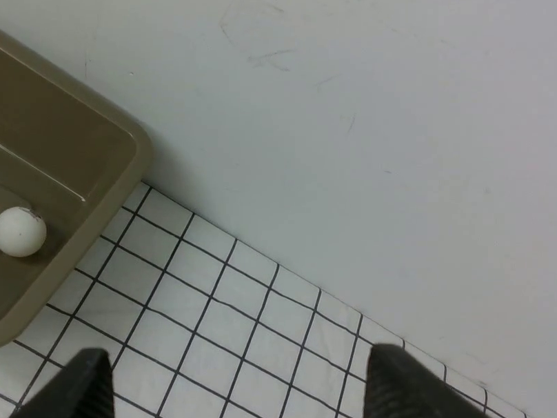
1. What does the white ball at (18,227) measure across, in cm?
4.0
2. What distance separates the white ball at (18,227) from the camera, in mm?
483
